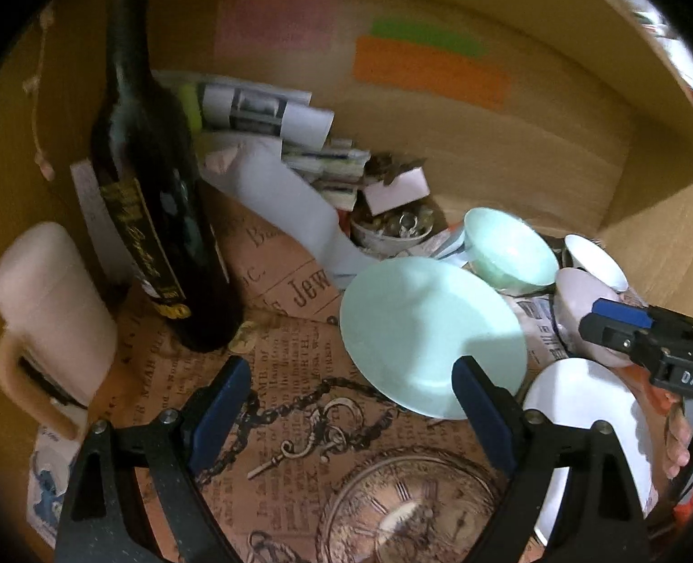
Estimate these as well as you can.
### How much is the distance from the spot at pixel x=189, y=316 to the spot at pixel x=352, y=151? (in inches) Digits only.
8.2

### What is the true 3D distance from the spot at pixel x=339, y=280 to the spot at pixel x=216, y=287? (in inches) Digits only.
4.8

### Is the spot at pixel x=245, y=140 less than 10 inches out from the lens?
Yep.

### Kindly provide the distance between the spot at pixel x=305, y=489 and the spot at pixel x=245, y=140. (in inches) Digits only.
10.1

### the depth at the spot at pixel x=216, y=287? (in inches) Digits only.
7.8

